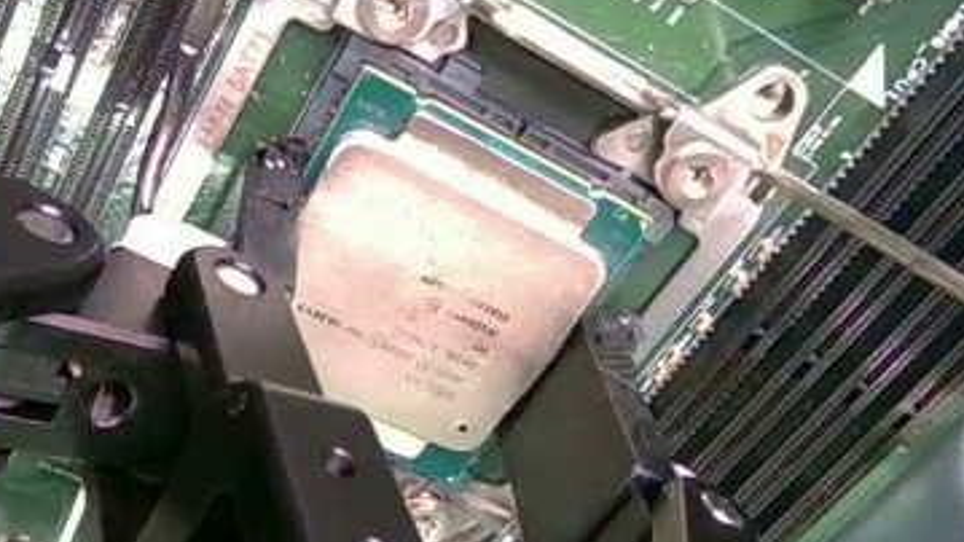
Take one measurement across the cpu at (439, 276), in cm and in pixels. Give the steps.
True span ≈ 4.1 cm
Endpoints: (305, 205), (563, 343)
Apparent span = √((563 - 305)² + (343 - 205)²) = 293 px
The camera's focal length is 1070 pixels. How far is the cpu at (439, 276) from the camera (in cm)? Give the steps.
Distance from the camera = focal length × true span / apparent span = 1070 × 4.1 / 293 = 15.0 cm
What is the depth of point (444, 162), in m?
0.139
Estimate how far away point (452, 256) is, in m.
0.143
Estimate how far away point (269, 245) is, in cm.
12.6
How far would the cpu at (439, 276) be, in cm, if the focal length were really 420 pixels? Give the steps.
Distance from the camera = focal length × true span / apparent span = 420 × 4.1 / 293 = 5.9 cm
